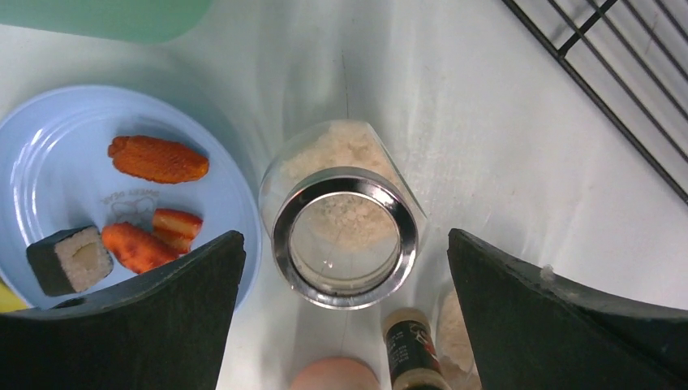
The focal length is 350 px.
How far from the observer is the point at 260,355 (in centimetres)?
30.5

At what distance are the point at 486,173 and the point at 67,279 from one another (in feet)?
0.990

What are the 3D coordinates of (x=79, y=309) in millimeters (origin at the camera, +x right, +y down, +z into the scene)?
(-50, 21, 64)

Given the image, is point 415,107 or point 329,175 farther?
point 415,107

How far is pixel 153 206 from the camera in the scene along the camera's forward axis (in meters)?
0.262

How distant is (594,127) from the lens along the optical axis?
0.246 m

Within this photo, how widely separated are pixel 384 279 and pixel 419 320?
0.131 m

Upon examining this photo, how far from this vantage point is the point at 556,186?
25.9 cm

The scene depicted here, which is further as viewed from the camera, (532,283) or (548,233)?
(548,233)

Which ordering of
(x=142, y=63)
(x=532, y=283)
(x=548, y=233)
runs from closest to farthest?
(x=532, y=283) < (x=142, y=63) < (x=548, y=233)

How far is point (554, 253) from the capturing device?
27.5cm

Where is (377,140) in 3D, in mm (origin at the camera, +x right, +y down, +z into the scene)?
(21, -38, 239)

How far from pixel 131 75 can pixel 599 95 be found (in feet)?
1.064

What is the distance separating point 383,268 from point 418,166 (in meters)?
0.108

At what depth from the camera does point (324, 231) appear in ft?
0.540

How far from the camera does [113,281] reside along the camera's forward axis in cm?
28.0

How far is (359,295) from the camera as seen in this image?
0.569 feet
